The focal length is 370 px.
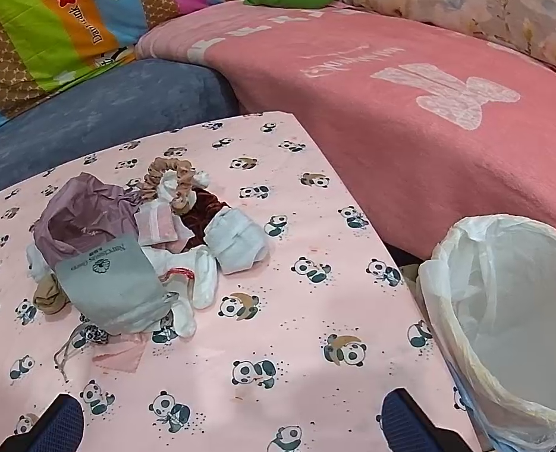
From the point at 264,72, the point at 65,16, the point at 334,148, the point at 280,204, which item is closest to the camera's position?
the point at 280,204

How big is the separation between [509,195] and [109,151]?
595 millimetres

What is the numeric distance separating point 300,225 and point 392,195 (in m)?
0.245

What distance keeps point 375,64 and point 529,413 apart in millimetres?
618

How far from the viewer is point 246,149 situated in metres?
0.508

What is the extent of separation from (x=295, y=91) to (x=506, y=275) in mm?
456

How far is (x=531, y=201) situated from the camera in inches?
15.05

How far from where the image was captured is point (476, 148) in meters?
0.431

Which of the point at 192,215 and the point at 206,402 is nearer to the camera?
the point at 206,402

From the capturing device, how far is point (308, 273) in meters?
0.338

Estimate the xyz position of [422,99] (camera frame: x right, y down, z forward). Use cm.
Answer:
(22.5, -20.2, 51.5)

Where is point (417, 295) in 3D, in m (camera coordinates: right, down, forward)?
(0.132, 0.061, 0.322)

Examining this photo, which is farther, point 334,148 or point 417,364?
point 334,148

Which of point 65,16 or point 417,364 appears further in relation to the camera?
point 65,16

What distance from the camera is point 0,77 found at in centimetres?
71.9

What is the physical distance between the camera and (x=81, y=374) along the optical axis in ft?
0.884

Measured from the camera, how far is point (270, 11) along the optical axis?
1.039 m

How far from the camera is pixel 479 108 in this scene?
511 millimetres

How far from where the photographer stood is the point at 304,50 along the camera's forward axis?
70.8 centimetres

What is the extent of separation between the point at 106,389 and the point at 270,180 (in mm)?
300

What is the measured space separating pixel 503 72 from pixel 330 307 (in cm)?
71.3

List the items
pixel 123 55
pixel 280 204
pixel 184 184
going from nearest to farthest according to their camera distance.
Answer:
pixel 184 184
pixel 280 204
pixel 123 55

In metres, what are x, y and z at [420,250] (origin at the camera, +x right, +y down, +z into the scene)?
(0.229, 0.031, 0.556)
